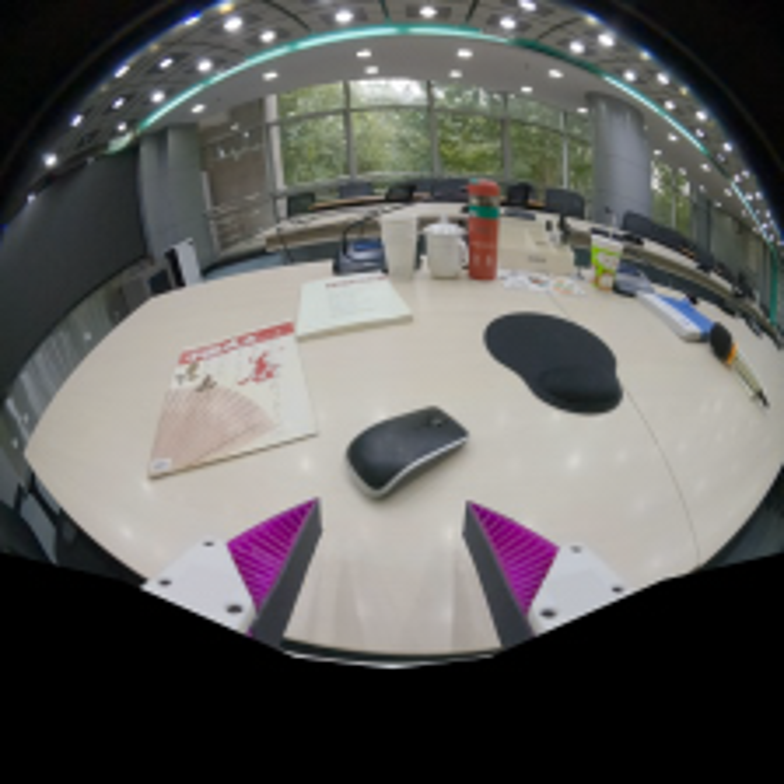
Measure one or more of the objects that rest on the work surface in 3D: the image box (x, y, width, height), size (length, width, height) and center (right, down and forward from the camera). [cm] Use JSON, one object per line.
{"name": "black computer mouse", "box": [346, 406, 123, 91], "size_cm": [10.3, 5.5, 2.6], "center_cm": [1.4, 5.0, 26.0]}

